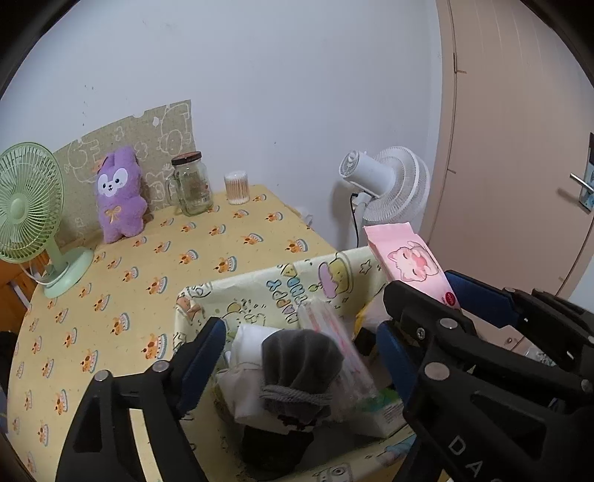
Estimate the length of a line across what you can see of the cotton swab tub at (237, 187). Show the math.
True span ~ 5.7 cm
Opposite edges: (225, 189), (249, 186)
Span in pixels = sqrt((249 - 225)**2 + (189 - 186)**2) = 24 px
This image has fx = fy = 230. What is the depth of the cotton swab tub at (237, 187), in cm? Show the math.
Depth = focal length * true span / span in pixels = 230 * 5.7 / 24 = 54.6 cm
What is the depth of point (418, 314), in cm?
8.4
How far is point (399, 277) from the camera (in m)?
0.112
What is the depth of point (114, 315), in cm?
25.0
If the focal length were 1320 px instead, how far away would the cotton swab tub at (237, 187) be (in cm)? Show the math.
Depth = focal length * true span / span in pixels = 1320 * 5.7 / 24 = 313.5 cm
